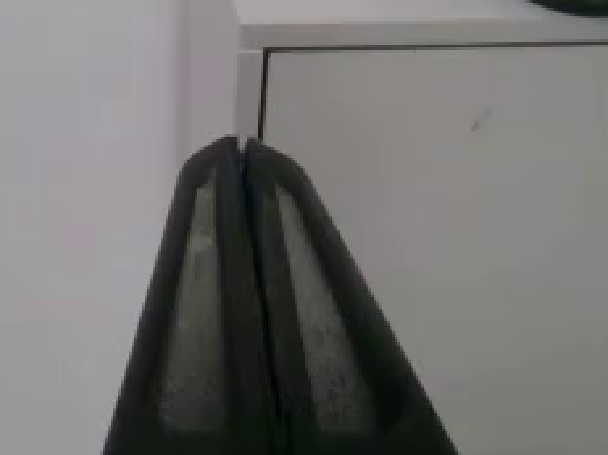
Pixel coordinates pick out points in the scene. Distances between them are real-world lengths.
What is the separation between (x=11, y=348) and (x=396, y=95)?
1.559ft

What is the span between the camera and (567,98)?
11.80 inches

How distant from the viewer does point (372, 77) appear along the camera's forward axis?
0.908ft

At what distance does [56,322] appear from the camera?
25.53 inches

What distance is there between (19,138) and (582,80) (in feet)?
1.22

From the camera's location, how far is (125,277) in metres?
0.63

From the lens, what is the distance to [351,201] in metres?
0.31

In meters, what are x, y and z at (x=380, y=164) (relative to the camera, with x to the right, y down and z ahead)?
(0.024, -0.022, 0.300)

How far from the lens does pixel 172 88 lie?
54.4 cm

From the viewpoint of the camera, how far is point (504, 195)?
1.055 feet

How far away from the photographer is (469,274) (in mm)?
345

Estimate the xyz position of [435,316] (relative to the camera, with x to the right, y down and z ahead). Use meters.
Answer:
(0.050, 0.035, 0.356)

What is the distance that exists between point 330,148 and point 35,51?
29.3 cm

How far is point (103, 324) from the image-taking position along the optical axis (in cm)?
65.9

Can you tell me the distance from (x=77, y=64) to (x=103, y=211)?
4.50 inches

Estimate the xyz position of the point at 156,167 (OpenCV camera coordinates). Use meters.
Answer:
(-0.102, -0.042, 0.578)

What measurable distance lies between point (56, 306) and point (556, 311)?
39.6cm
